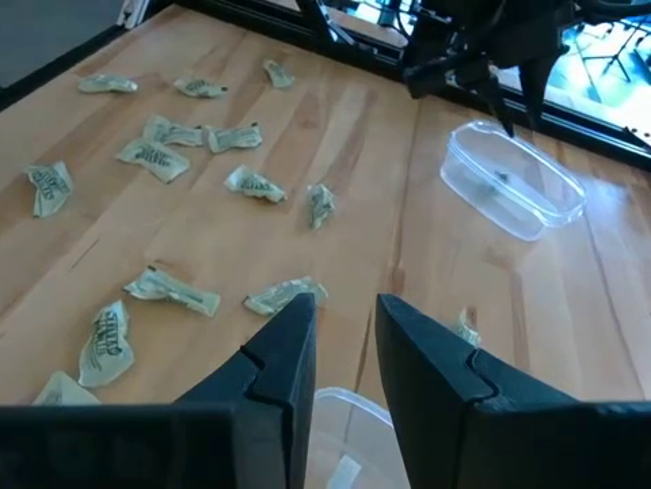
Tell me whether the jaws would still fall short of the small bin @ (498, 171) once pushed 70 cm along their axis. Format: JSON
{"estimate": false}

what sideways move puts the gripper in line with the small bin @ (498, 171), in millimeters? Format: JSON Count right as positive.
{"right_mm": 180}

